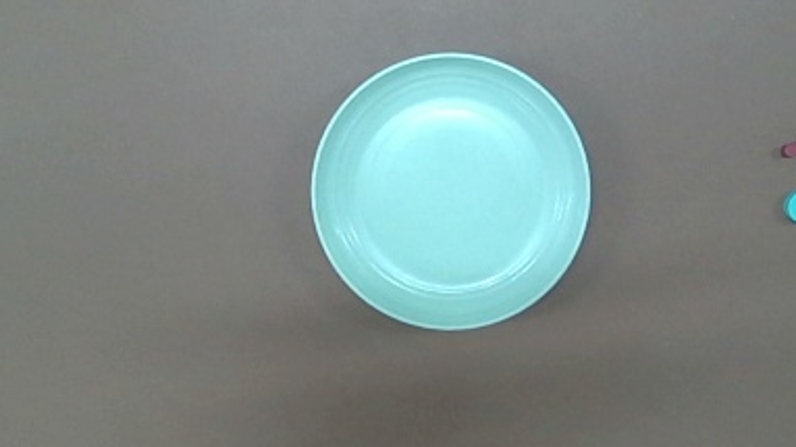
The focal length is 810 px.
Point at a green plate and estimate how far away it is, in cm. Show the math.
Position in the image: (449, 165)
Edge pixels: (312, 192), (589, 192)
Span in pixels = 589 − 312 = 277 px
Actual span ≈ 19.6 cm
Distance = focal length × actual span / span in pixels = 810 × 19.6 / 277 = 57.3 cm
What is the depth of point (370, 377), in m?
0.61
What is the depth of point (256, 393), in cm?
61.8
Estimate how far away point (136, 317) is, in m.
0.61
